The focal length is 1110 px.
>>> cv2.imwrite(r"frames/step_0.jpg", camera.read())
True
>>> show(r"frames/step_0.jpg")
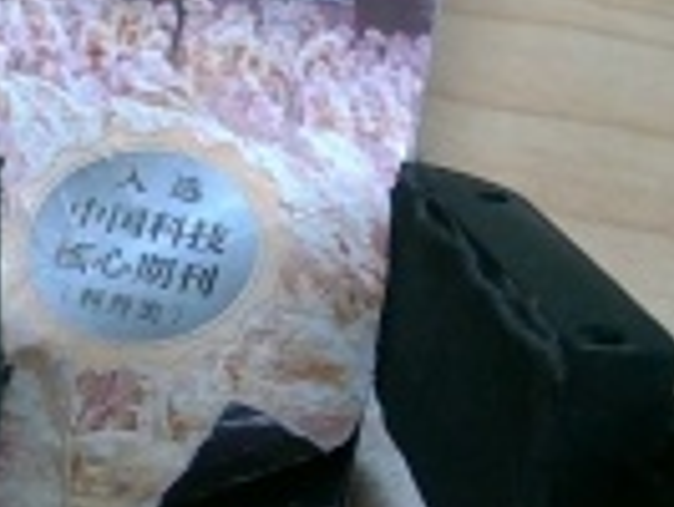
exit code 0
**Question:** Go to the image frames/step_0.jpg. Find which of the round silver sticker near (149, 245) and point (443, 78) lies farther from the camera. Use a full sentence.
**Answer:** Of the round silver sticker near (149, 245) and point (443, 78), the one sitting further away is point (443, 78).

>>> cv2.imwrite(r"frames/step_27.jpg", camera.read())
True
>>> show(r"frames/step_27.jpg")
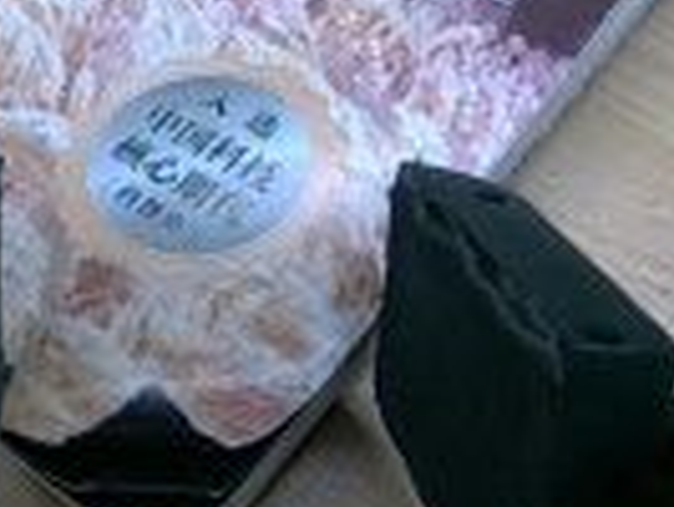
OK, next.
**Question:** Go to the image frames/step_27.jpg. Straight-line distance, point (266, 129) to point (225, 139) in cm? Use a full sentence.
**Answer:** Point (225, 139) lies at a distance from point (266, 129) of about 0.4 cm.

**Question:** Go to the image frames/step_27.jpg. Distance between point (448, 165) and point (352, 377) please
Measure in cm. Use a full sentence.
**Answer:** In the real scene, point (448, 165) and point (352, 377) are separated by 2.3 cm, point to point.

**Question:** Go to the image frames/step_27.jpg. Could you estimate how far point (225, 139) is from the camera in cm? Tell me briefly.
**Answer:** In camera coordinates, point (225, 139) has a depth of 11.3 cm.

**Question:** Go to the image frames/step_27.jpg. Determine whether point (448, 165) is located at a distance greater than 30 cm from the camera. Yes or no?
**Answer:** No.

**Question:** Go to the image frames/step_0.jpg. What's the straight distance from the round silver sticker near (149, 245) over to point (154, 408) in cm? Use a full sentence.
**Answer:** The actual distance between the round silver sticker near (149, 245) and point (154, 408) is close to 1.5 cm.

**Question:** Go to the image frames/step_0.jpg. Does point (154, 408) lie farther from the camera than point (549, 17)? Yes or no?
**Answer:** No.

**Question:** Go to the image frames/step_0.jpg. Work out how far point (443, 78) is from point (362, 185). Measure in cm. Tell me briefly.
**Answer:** Between point (443, 78) and point (362, 185), the distance is 4.7 cm.

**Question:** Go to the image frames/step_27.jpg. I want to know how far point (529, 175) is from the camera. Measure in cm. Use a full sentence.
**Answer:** Judging by eye, point (529, 175) is 12.4 cm from the camera.

